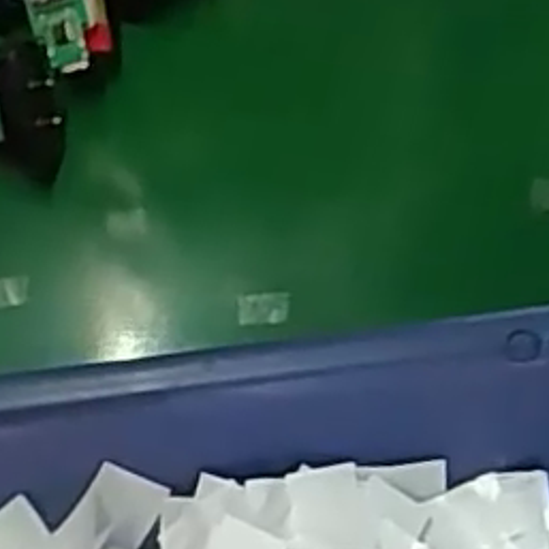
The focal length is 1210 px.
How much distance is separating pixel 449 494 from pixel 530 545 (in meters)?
0.020

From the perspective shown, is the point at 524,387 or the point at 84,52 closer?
the point at 524,387

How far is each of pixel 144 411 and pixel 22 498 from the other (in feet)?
0.102

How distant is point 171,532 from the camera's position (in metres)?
0.254

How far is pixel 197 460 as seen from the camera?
25.2 centimetres

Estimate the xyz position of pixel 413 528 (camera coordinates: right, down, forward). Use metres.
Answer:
(0.029, 0.052, 0.250)

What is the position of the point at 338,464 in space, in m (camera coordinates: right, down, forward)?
(0.013, 0.040, 0.253)

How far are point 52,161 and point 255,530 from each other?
124mm

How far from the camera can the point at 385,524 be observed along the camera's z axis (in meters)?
0.248

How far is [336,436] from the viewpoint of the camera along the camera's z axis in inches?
9.93

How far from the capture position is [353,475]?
0.254 meters

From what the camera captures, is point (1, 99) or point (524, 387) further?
point (1, 99)

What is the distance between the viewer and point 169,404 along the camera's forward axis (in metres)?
0.250

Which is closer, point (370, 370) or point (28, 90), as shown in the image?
point (370, 370)

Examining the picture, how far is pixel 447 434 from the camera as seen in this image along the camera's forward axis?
10.01 inches

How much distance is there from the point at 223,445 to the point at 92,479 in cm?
2.8

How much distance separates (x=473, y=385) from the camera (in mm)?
252

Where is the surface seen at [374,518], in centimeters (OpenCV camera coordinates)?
(2.1, 5.0, 24.8)

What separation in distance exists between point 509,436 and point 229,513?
61mm

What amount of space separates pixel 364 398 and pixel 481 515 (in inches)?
1.38

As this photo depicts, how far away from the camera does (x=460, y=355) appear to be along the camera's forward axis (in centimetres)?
25.1
